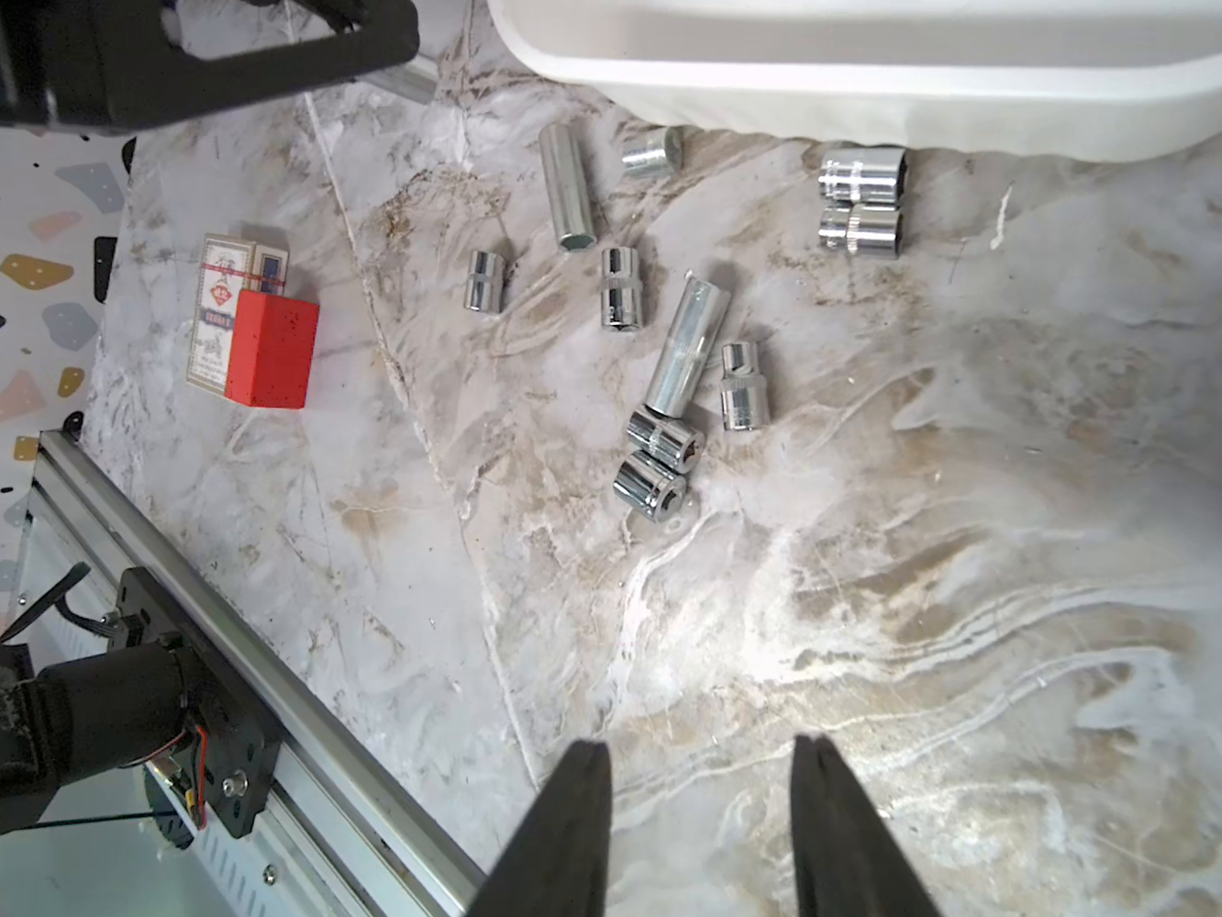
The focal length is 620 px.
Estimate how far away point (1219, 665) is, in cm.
16.3
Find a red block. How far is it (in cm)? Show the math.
Pixel: (278, 324)
Edges: (263, 406), (279, 296)
Apparent span = √((279 - 263)² + (406 - 296)²) = 111 px
Physical span ≈ 5.8 cm
Distance = focal length × physical span / apparent span = 620 × 5.8 / 111 = 32.4 cm
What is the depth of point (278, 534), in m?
0.369
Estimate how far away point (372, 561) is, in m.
0.327
